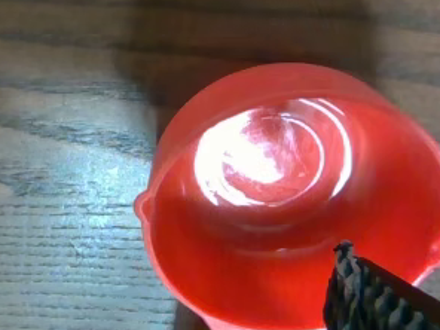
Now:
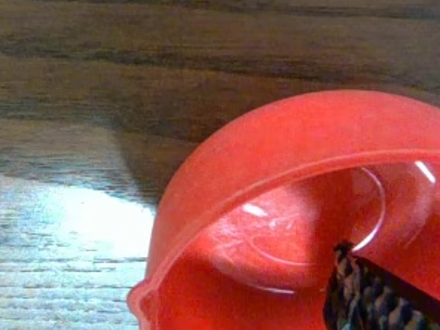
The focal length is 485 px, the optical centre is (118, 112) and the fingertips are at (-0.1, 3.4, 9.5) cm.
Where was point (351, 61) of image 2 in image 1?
[296, 49]
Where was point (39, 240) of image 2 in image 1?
[65, 188]
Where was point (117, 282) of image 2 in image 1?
[126, 224]
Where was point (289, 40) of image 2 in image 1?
[250, 34]
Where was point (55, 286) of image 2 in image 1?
[77, 227]
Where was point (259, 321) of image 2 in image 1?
[238, 250]
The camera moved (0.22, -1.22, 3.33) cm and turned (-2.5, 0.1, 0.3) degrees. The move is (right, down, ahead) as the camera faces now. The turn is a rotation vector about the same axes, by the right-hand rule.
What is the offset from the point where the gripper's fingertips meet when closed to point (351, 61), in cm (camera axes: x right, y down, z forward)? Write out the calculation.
Match in image 1: (296, 49)
Lens distortion: small
Without the rotation = (296, 49) rotated by (2.5, -0.1, -0.3) degrees = (296, 26)
Disparity in x = 296 - 351 = -55 px
Pixels from centre = 296 - 118 = 178 px
Depth = (focal length * move right - pixels from centre * move ahead) / disparity = (485 * 0.22 - 178 * 3.33) / (-55) = (106.7 - 592.74) / (-55) = -486.04 / (-55) = 8.8 cm
Right of the camera = (x - centre x) * depth / focal length = (351 - 118) * 8.8 / 485 = 4.2 cm
Down from the camera = (y - centre y) * depth / focal length = (61 - 112) * 8.8 / 485 = -0.9 cm
Offset = (right, down, depth) - fingertips = (4.2, -0.9, 8.8) - (-0.1, 3.4, 9.5) = (4.3, -4.3, -0.7) cm
If I closed now, would that point be between the fingertips? no
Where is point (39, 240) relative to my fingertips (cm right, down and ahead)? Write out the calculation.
Match in image 1: (65, 188)
Lens distortion: small
Without the rotation = (65, 188) rotated by (2.5, -0.1, -0.3) degrees = (65, 167)
Disparity in y = 167 - 240 = -73 px
Pixels from centre = 167 - 112 = 55 px
Depth = (focal length * move down - pixels from centre * move ahead) / disparity = (485 * (-1.22) - 55 * 3.33) / (-73) = (-591.7 - 183.15) / (-73) = -774.85 / (-73) = 10.6 cm
Right of the camera = (x - centre x) * depth / focal length = (39 - 118) * 10.6 / 485 = -1.7 cm
Down from the camera = (y - centre y) * depth / focal length = (240 - 112) * 10.6 / 485 = 2.8 cm
Offset = (right, down, depth) - fingertips = (-1.7, 2.8, 10.6) - (-0.1, 3.4, 9.5) = (-1.6, -0.6, 1.1) cm
If I closed now, would that point be between the fingertips? maybe
